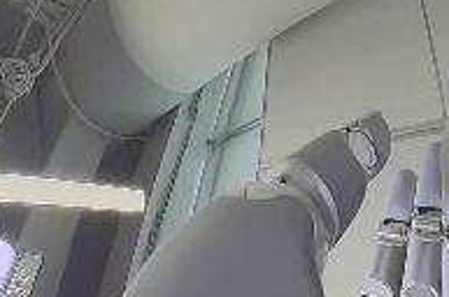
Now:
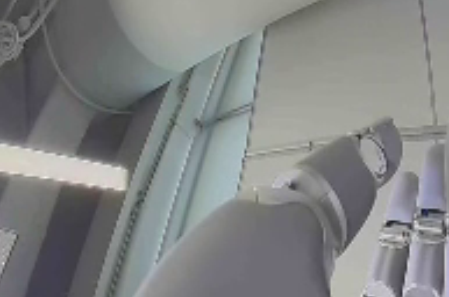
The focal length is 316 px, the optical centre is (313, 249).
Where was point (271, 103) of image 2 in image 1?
[279, 116]
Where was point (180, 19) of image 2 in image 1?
[186, 41]
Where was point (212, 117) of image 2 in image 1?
[223, 134]
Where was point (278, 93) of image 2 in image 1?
[287, 105]
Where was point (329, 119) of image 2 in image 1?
[339, 124]
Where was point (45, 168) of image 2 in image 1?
[63, 195]
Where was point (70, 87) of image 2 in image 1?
[83, 117]
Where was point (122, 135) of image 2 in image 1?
[137, 160]
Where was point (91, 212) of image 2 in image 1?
[111, 235]
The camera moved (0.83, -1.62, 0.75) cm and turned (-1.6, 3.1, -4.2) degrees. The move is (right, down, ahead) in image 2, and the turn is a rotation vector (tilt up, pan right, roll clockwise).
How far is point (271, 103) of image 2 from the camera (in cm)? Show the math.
In image 1: (279, 116)
Lens distortion: too large to triangulate
Estimated depth ≈ 152.7 cm
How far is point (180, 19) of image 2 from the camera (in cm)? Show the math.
In image 1: (186, 41)
Lens distortion: too large to triangulate
Estimated depth ≈ 125.6 cm
